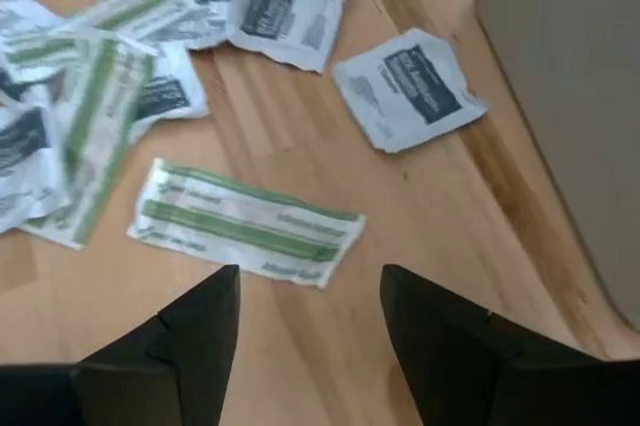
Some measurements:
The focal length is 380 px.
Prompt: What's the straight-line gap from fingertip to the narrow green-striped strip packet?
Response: 4.9 cm

